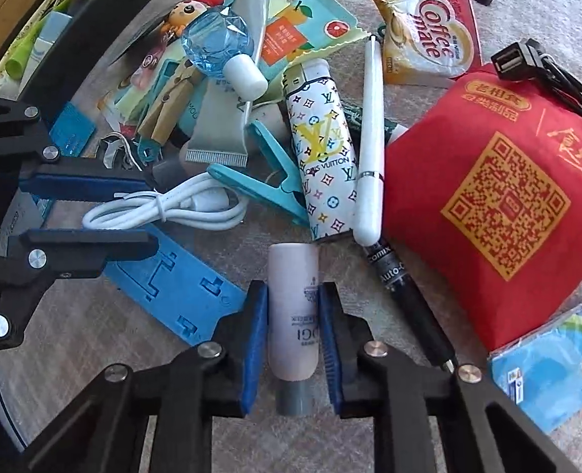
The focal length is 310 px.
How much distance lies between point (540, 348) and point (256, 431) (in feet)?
0.434

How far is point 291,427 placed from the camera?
12.8 centimetres

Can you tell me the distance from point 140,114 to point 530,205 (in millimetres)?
192

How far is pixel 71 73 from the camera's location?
0.661 feet

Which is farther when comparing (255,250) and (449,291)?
(255,250)

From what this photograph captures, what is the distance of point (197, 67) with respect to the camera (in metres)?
0.131

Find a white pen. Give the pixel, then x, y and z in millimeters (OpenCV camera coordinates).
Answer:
(370, 145), at (30, -34, 111)

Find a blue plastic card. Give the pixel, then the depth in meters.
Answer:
[175,287], 0.135 meters

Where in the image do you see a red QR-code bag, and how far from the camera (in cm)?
(510, 200), 8.2 cm

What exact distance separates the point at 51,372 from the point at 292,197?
0.231m

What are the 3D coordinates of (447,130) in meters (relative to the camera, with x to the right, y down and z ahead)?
(0.056, -0.037, 0.098)

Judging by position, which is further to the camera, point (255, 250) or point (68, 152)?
point (68, 152)

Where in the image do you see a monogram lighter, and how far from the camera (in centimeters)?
(322, 150), 11.6 centimeters

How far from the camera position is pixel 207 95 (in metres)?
0.130

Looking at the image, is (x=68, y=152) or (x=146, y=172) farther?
(x=68, y=152)

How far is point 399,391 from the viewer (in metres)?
0.065

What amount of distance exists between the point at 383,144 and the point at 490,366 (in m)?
0.096

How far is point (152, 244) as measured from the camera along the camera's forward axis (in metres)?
0.112

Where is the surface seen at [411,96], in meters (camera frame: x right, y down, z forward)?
(0.061, -0.070, 0.138)

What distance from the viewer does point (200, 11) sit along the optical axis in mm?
150

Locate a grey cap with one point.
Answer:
[295, 399]

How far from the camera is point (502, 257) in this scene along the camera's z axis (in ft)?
0.275

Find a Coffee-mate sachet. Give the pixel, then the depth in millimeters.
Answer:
(429, 33), 126 millimeters
